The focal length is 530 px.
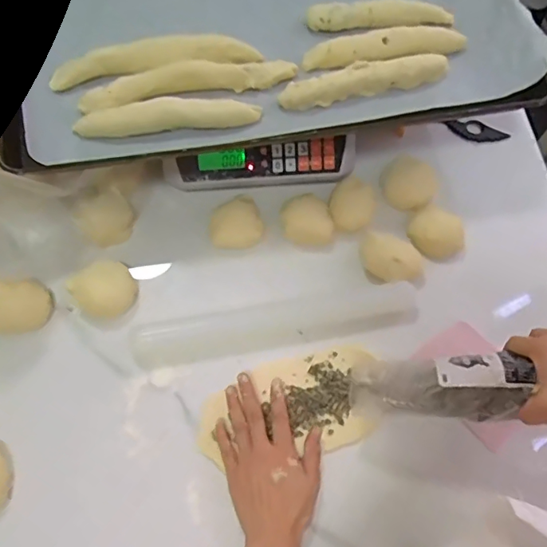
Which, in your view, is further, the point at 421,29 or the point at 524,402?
the point at 421,29

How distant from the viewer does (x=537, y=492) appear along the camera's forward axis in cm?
76.1

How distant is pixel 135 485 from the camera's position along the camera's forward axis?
0.532 metres

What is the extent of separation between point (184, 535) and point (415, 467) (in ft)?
0.798

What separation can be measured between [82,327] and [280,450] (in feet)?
0.839

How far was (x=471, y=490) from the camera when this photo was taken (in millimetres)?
533

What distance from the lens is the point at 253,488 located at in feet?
1.655

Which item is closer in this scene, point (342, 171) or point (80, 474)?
point (80, 474)

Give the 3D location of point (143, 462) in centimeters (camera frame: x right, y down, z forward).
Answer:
(-13.3, 19.4, 54.0)

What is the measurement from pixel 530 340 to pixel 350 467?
222mm

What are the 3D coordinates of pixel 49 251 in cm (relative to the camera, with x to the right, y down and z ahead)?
(-25.6, -2.5, 60.0)

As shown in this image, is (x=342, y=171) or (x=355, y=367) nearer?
(x=355, y=367)

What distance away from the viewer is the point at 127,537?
51.1 centimetres

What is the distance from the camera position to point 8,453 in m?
0.524

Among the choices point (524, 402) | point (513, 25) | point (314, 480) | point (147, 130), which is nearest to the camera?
point (524, 402)

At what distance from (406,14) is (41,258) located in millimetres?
519

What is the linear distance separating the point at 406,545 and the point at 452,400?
0.555ft

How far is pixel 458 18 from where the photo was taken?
0.652 metres

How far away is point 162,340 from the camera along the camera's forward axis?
1.876 ft

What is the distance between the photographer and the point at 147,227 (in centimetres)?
63.9

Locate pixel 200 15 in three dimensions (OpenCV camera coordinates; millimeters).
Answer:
(-95, -336, 684)

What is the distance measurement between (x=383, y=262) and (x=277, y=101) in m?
0.220

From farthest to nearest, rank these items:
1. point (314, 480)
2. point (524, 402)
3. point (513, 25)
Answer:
point (513, 25) > point (314, 480) > point (524, 402)
